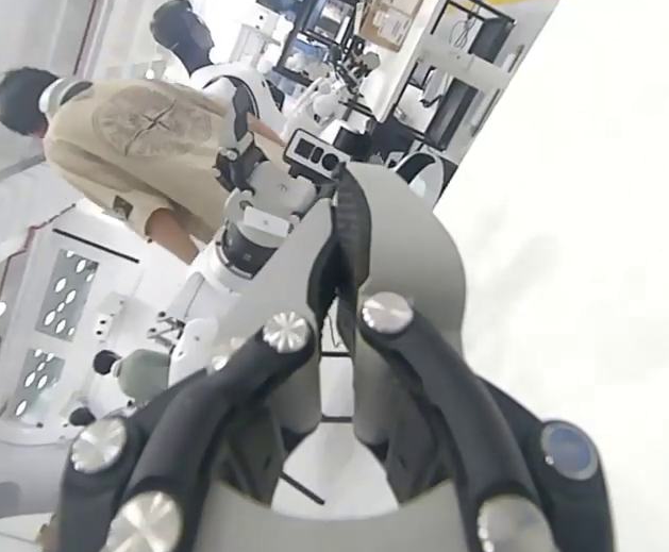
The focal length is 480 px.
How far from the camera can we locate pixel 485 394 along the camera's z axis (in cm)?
7.6

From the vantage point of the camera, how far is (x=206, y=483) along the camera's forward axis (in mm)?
71

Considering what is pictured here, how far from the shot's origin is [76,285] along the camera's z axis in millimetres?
5647

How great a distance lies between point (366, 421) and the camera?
9.8 cm

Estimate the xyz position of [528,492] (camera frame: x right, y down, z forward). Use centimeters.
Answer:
(2.5, 2.7, 6.5)

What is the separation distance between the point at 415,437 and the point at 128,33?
19.655ft

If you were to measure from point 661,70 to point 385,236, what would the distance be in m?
0.358

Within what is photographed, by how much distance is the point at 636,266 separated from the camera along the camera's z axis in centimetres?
30.1

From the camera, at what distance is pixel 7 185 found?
4764 mm

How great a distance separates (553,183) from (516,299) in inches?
4.46

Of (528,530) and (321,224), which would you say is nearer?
(528,530)

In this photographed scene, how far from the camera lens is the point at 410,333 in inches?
3.29

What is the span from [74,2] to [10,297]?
127.47 inches

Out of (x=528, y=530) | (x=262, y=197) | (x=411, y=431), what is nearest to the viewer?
(x=528, y=530)

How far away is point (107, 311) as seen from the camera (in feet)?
17.950

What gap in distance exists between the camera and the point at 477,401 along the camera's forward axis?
0.244ft

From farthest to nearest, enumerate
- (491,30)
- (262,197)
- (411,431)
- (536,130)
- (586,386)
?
(491,30) > (536,130) > (262,197) > (586,386) > (411,431)

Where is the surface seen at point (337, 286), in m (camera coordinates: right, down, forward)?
(0.001, 0.001, 0.115)

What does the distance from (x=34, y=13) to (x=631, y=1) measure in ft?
17.617

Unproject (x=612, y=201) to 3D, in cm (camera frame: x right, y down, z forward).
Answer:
(21.0, -5.7, 33.7)

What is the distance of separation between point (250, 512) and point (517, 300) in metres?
0.396

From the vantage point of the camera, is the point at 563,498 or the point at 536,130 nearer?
the point at 563,498
